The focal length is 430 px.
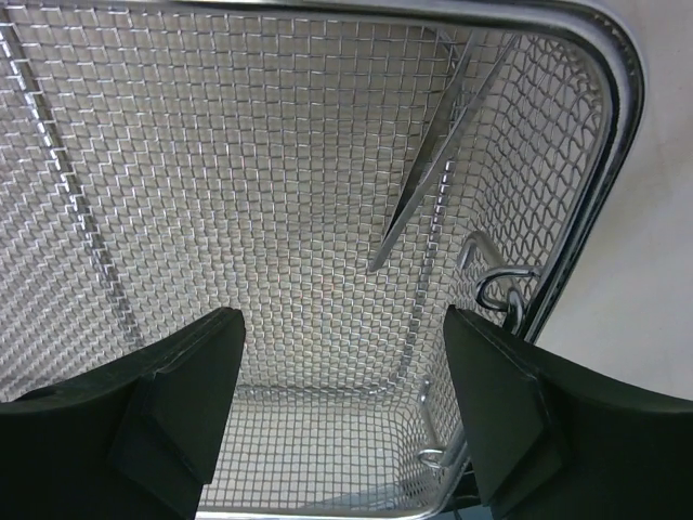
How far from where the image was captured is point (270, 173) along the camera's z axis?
0.169 metres

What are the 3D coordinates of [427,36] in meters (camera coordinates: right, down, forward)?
(0.027, -0.071, 0.136)

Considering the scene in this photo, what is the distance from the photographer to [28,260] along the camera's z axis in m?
0.198

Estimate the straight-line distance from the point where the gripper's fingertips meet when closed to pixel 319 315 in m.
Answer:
0.074

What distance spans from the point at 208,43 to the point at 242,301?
120mm

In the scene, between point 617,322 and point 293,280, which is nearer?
point 293,280

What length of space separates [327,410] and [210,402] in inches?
6.92

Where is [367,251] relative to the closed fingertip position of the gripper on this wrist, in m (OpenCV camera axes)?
(0.014, -0.022, 0.045)

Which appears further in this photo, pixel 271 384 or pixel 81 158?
pixel 271 384

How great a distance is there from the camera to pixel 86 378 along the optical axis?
0.084m

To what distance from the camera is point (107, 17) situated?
134 mm

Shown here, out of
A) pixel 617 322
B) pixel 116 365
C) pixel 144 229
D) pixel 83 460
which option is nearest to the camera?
pixel 83 460

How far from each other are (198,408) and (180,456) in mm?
13

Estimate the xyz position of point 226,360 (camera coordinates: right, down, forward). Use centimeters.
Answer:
(-3.6, 3.1, 13.0)

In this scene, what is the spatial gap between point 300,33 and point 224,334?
9.8cm

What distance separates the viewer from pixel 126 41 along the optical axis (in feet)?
0.454

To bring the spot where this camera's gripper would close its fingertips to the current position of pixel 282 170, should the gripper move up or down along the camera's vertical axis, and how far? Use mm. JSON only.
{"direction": "up", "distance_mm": 53}

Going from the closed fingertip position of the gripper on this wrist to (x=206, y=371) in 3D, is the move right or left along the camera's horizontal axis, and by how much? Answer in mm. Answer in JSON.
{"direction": "left", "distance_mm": 33}

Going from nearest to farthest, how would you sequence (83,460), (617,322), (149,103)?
(83,460), (149,103), (617,322)

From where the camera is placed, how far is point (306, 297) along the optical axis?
21.3cm

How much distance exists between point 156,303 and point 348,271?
10.0cm

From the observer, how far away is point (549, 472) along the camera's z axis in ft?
0.244

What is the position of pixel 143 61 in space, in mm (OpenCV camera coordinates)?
(-68, -66, 142)

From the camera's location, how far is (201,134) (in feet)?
0.522

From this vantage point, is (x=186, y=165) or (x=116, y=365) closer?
(x=116, y=365)

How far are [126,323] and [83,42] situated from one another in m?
0.140

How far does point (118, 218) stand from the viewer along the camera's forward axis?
0.600ft
